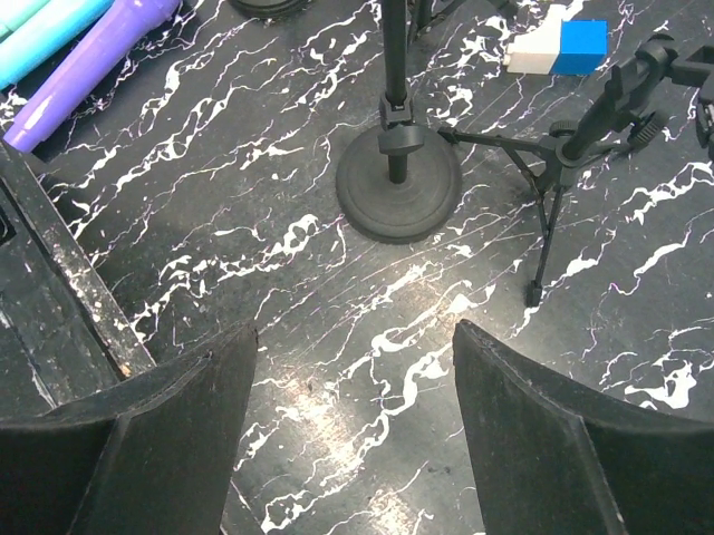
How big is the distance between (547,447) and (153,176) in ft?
1.477

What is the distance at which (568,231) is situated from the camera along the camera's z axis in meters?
0.386

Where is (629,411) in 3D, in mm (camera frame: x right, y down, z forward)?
(46, 24, 73)

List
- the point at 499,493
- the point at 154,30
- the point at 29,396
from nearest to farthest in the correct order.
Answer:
the point at 499,493 → the point at 29,396 → the point at 154,30

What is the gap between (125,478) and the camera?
0.216 feet

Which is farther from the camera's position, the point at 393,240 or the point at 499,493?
the point at 393,240

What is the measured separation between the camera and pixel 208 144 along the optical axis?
1.428 feet

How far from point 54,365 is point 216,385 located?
16.08 inches

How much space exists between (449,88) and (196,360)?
1.289ft

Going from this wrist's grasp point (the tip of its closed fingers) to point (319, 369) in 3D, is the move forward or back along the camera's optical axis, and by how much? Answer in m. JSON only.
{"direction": "forward", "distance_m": 0.240}

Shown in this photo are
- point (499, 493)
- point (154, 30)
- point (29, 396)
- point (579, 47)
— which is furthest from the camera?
point (154, 30)

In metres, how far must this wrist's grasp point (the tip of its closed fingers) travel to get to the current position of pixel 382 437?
0.258

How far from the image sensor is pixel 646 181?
0.387 metres

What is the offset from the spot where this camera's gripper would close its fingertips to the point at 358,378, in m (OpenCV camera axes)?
(0.002, 0.074, 0.236)

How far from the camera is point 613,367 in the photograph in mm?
365

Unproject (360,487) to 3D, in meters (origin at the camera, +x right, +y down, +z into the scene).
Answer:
(0.003, 0.184, 0.370)

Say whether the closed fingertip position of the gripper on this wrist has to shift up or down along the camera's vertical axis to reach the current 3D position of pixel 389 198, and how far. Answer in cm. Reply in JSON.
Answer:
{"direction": "up", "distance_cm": 8.4}

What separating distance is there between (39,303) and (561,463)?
501 millimetres

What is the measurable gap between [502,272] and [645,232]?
0.424ft

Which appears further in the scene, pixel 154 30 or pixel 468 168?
pixel 154 30

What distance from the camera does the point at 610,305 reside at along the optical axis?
373mm

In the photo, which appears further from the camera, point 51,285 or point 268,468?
point 51,285

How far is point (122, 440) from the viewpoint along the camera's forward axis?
0.212 feet

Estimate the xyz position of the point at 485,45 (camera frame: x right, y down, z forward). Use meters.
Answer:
(0.125, -0.221, 0.423)

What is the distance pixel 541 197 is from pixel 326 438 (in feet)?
0.909

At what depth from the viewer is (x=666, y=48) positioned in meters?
0.196

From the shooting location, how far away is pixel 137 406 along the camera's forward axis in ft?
0.252
